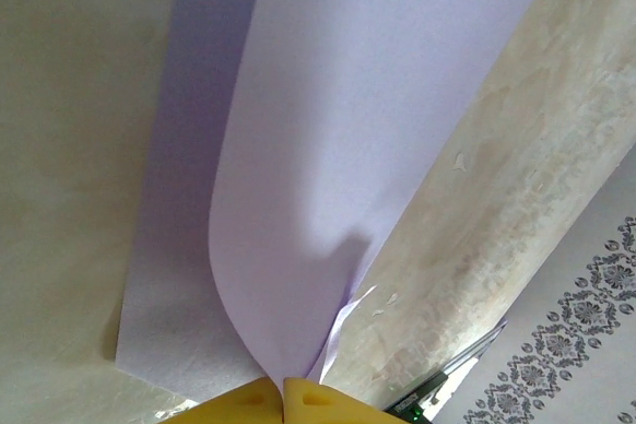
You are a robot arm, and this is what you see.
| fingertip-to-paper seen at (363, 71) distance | 3 in |
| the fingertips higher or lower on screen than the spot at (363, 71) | lower |
